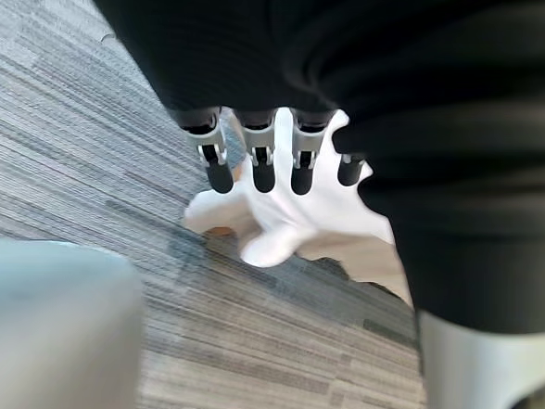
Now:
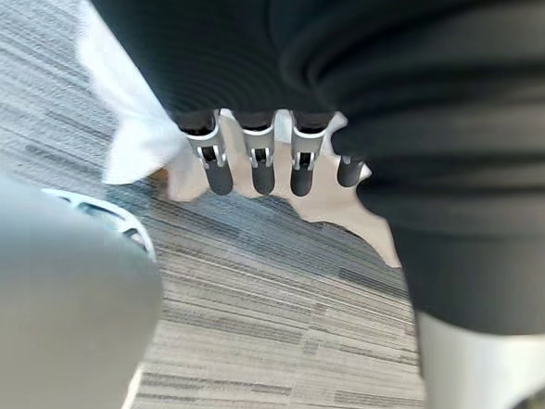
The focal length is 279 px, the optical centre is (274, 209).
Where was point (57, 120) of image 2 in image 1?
[134, 179]
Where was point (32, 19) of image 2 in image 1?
[119, 94]
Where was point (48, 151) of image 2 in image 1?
[124, 206]
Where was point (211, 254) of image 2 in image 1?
[252, 302]
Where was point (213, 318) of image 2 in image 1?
[251, 365]
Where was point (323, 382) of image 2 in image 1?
out of view
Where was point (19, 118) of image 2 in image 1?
[102, 176]
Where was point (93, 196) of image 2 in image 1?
[157, 246]
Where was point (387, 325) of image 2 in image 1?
[407, 377]
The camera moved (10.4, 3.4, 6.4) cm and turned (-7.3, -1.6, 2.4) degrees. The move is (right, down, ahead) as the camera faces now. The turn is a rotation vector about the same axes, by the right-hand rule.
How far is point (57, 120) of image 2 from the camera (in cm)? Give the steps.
Same point in image 1: (134, 179)
Lens distortion: small
Corrected for the turn = (134, 179) rotated by (7.3, 1.6, -2.4) degrees = (139, 149)
Parallax in x = 139 - 57 = 82 px
Pixels from centre = 139 - 274 = -135 px
Depth = (focal length * move right - pixels from centre * move ahead) / parallax = (279 * 10.4 - (-135) * 6.4) / 82 = (2901.6 - (-864)) / 82 = 3765.6 / 82 = 45.9 cm
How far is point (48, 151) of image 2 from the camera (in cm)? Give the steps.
Same point in image 1: (124, 206)
Lens distortion: small
Corrected for the turn = (124, 206) rotated by (7.3, 1.6, -2.4) degrees = (132, 177)
Parallax in x = 132 - 48 = 84 px
Pixels from centre = 132 - 274 = -142 px
Depth = (focal length * move right - pixels from centre * move ahead) / parallax = (279 * 10.4 - (-142) * 6.4) / 84 = (2901.6 - (-908.8)) / 84 = 3810.4 / 84 = 45.4 cm
